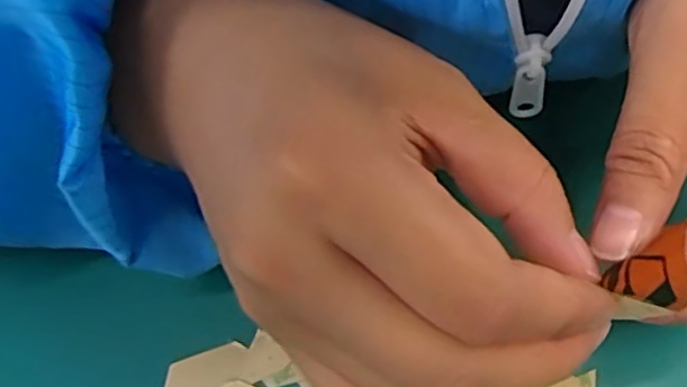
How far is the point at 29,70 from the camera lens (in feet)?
0.65

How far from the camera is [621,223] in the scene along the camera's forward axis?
6.60 inches

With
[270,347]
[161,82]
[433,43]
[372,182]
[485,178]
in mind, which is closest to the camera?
[372,182]

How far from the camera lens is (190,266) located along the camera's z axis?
238 millimetres

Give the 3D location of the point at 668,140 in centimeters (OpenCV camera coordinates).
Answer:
(8.1, -1.4, 16.7)

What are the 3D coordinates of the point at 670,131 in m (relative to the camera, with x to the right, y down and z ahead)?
(0.082, -0.016, 0.167)

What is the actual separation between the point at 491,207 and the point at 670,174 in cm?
4.7

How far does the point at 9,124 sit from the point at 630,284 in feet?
0.56

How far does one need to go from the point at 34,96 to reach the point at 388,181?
11.4cm

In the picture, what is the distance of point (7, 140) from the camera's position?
21.7 cm

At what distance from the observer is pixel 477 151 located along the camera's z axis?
0.17 meters

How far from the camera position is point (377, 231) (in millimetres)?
139

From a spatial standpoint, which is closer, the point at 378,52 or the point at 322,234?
the point at 322,234

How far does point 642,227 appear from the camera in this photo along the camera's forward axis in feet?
0.54

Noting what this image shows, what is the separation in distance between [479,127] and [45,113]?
0.12 m

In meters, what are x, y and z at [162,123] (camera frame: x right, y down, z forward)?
(-0.045, -0.017, 0.201)

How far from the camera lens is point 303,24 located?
6.84 inches

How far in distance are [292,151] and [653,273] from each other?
8.4 cm

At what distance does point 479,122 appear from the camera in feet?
0.56

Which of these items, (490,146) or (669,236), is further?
(490,146)

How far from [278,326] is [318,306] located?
20mm

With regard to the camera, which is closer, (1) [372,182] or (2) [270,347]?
(1) [372,182]

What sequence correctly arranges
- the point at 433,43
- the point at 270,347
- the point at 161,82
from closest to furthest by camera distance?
1. the point at 161,82
2. the point at 433,43
3. the point at 270,347
